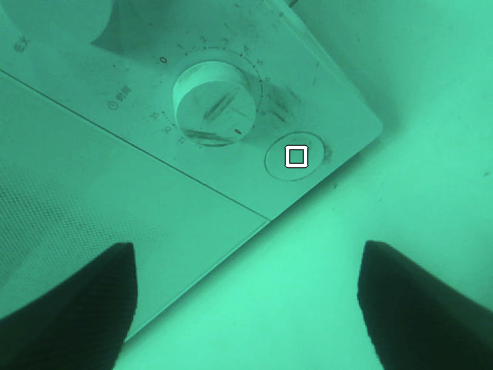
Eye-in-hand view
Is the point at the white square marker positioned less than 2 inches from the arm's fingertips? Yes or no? no
